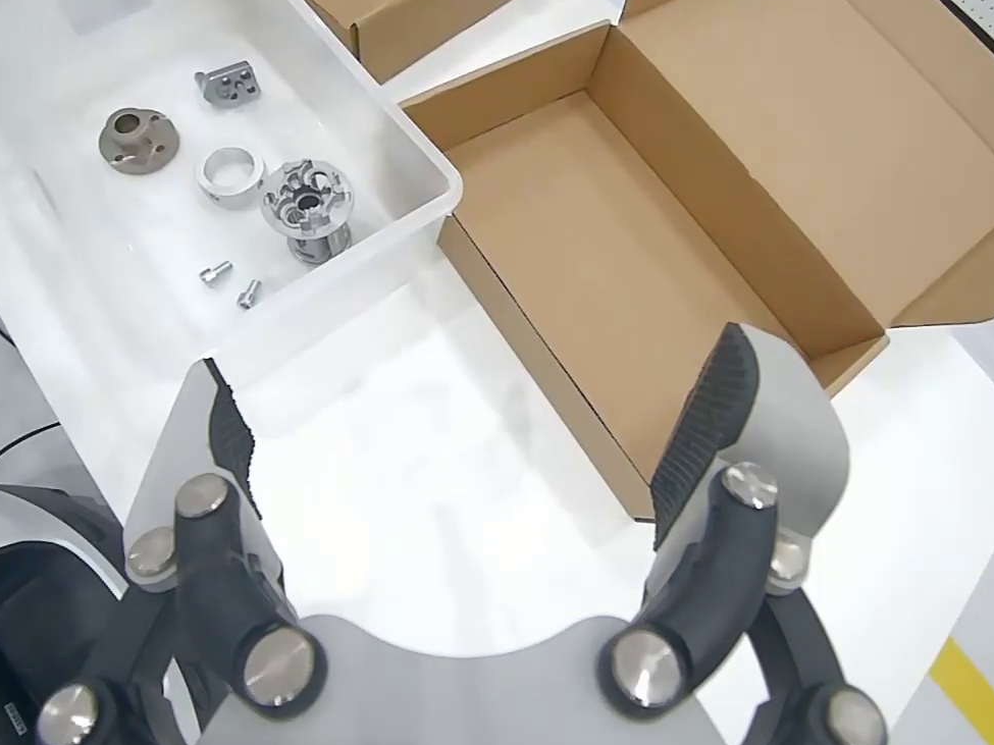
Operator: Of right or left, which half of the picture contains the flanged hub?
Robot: left
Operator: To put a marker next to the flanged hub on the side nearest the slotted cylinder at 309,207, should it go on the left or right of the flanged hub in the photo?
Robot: right
